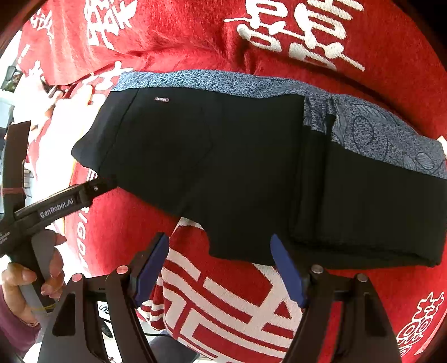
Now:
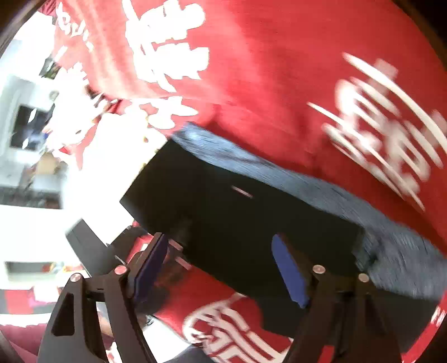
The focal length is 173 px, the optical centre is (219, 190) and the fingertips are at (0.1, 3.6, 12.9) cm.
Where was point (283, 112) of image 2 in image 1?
[201, 31]
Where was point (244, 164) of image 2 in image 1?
[164, 75]
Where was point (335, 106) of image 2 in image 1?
[242, 14]
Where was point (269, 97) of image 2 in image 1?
[184, 17]
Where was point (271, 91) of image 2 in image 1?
[185, 13]
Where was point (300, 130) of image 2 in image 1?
[220, 45]
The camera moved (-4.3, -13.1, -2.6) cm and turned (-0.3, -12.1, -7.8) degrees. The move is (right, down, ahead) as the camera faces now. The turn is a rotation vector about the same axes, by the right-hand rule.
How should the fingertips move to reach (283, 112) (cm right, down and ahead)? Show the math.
In image 1: (201, 31)
Lens distortion: too large to triangulate
Depth ≈ 17.4 cm
Right of the camera ≈ 7.3 cm
Down from the camera ≈ -9.0 cm
Offset = (right, down, depth) − fingertips = (7.3, -9.0, 17.4) − (0.1, 3.6, 12.9) = (7.2, -12.6, 4.5) cm
Between the fingers? no
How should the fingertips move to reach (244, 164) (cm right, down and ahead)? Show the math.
In image 1: (164, 75)
Lens distortion: too large to triangulate
Depth ≈ 22.6 cm
Right of the camera = (x − centre x) × depth ÷ focal length = (244 − 219) × 22.6 ÷ 173 = 3.3 cm
Down from the camera = (y − centre y) × depth ÷ focal length = (164 − 190) × 22.6 ÷ 173 = -3.4 cm
Offset = (right, down, depth) − fingertips = (3.3, -3.4, 22.6) − (0.1, 3.6, 12.9) = (3.2, -7.0, 9.7) cm
Between the fingers? no
